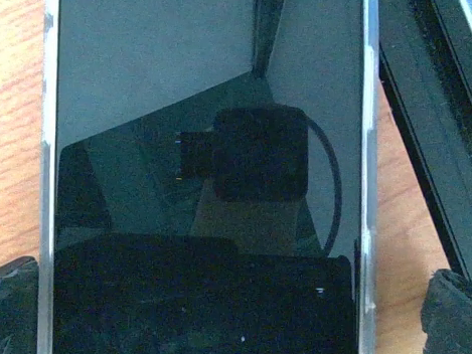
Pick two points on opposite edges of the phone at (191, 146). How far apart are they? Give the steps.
Actual span ≈ 7.6 cm
Opposite edges: (44, 146), (375, 148)
Span in pixels = √((375 - 44)² + (148 - 146)²) = 331 px
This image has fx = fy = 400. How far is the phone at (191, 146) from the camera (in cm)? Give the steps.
Depth = focal length · actual span / span in pixels = 400 · 7.6 / 331 = 9.2 cm
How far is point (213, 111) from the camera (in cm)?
8.9
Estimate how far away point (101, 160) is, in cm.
8.9
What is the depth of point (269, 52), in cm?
9.0
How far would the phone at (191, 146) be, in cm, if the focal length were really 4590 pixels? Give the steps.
Depth = focal length · actual span / span in pixels = 4590 · 7.6 / 331 = 105.4 cm
